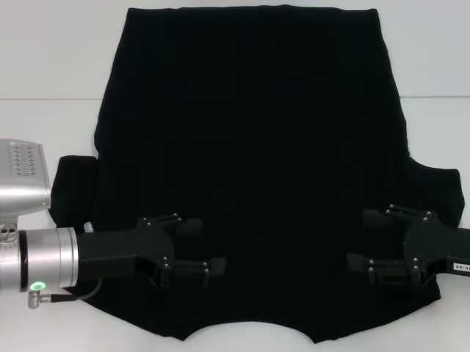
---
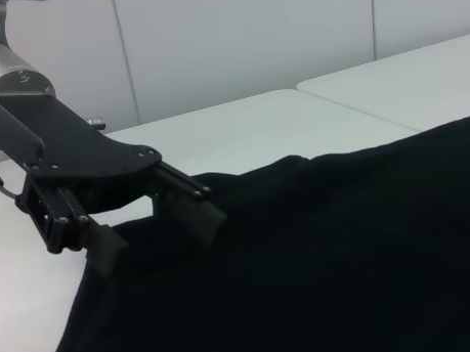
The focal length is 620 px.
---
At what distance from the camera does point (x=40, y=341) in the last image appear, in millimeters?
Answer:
The depth is 410 millimetres.
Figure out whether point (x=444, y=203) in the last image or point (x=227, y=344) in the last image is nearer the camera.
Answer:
Point (x=227, y=344) in the last image, it seems.
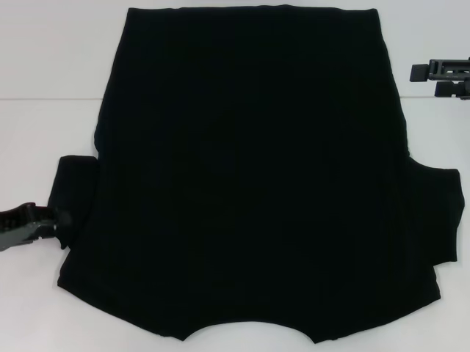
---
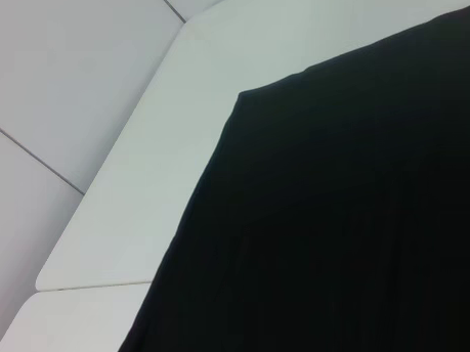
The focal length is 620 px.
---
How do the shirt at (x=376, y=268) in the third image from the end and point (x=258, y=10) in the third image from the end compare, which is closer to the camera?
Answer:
The shirt at (x=376, y=268) in the third image from the end sits closer.
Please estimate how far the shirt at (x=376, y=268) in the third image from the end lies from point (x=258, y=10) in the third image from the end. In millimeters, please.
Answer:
565 millimetres
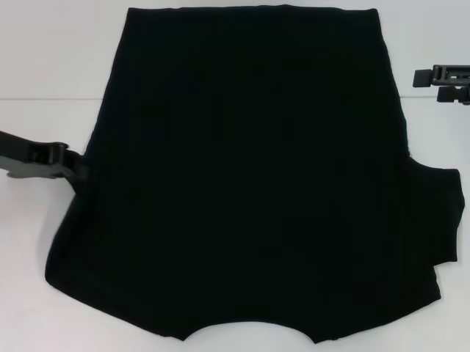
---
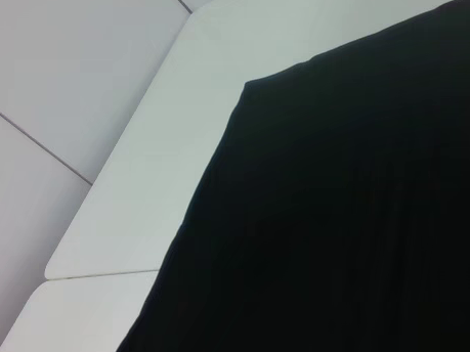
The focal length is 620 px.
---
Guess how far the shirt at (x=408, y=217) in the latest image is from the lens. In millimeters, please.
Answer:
Somewhere near 486 millimetres.
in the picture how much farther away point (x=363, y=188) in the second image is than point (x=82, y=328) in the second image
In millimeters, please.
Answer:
Looks like 133 millimetres.
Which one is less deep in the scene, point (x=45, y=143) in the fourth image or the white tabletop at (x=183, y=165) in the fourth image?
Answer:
The nearer one is the white tabletop at (x=183, y=165) in the fourth image.
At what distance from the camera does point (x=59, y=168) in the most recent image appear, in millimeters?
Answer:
994 millimetres from the camera.
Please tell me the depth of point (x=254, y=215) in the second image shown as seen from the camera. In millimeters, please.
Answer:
520 millimetres, roughly.
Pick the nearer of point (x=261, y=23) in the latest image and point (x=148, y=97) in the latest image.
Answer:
I'd say point (x=261, y=23) in the latest image.
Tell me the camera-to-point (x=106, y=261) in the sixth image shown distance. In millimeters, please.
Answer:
I'd say 800 millimetres.
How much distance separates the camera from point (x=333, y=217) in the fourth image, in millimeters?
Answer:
I'd say 547 millimetres.
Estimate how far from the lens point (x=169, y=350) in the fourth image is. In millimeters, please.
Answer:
Around 588 millimetres.
